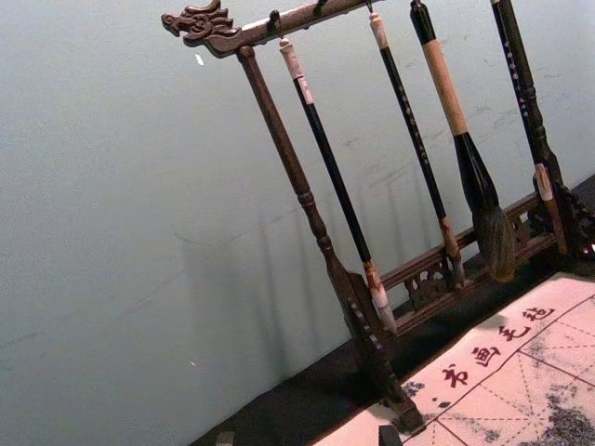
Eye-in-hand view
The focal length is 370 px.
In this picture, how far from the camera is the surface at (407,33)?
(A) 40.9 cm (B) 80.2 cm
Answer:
(A) 40.9 cm
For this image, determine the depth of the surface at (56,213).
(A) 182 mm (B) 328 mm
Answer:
(B) 328 mm
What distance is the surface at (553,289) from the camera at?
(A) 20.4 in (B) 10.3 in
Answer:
(B) 10.3 in
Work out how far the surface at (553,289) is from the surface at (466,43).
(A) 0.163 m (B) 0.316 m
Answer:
(B) 0.316 m
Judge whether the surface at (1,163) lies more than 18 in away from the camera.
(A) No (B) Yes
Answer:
(A) No
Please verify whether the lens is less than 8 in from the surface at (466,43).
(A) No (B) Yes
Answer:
(A) No
